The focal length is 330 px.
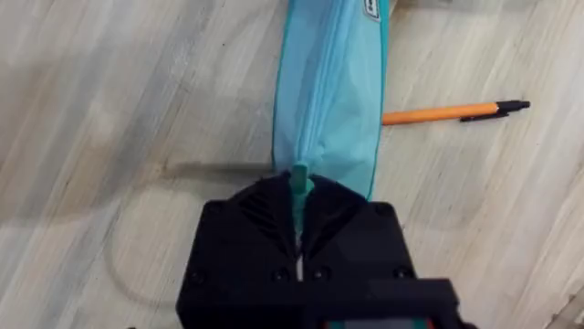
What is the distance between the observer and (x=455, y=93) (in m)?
0.301

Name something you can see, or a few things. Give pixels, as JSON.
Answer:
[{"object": "bag", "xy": [329, 91]}]

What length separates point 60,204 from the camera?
0.874 feet

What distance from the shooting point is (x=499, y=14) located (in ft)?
0.992

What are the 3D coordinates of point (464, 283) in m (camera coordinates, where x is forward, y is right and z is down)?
(0.310, 0.156, 0.115)

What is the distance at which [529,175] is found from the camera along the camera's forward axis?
31.3cm

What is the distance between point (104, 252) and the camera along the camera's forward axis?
0.893 feet

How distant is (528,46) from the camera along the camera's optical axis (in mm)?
307

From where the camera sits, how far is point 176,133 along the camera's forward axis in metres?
0.274

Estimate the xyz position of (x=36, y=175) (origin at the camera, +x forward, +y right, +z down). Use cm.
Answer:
(26.3, -20.5, 1.3)

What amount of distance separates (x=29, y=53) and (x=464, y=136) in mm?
368

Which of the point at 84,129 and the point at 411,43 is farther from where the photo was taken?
the point at 411,43

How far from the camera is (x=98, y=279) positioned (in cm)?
27.2

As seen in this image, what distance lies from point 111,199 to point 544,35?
409 millimetres

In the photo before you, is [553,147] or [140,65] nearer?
[140,65]

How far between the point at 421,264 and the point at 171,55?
0.283m

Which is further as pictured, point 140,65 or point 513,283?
point 513,283

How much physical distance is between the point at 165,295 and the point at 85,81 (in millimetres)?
186
